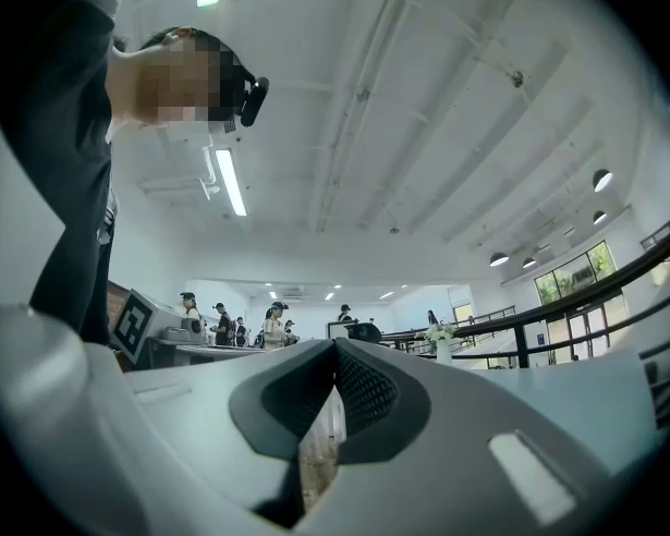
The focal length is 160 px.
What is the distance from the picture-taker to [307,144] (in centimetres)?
204.3

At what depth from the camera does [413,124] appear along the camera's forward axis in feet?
6.185

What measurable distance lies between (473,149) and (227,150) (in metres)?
4.002

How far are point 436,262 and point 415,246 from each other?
83.6 centimetres

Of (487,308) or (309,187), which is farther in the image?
(487,308)

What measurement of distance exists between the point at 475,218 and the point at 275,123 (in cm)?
510.1

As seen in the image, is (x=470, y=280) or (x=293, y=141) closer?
(x=293, y=141)

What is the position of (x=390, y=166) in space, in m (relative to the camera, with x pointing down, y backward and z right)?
(-1.859, -2.627, 1.017)

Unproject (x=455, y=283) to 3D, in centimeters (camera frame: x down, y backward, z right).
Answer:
(54.0, -460.9, 388.5)

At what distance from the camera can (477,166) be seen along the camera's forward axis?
230.5cm

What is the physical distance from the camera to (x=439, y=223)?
4.152 meters

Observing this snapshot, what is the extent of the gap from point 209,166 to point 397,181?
305.7 centimetres

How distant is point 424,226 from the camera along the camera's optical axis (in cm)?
425.0

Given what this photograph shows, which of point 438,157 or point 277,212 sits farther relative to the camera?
point 277,212

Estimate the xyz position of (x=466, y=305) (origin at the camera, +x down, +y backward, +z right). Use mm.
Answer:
(1334, -4726, 4515)

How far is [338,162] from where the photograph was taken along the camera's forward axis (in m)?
2.287

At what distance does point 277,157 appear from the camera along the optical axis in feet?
7.155

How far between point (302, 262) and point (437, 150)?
353.9 centimetres

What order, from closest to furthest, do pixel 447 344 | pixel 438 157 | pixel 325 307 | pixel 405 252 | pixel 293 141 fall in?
pixel 447 344 < pixel 293 141 < pixel 438 157 < pixel 405 252 < pixel 325 307

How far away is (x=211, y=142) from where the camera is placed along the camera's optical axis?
50.99 inches

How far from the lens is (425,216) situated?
12.652 feet

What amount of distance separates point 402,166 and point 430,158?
1.905 feet

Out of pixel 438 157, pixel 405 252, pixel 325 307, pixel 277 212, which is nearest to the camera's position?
pixel 438 157
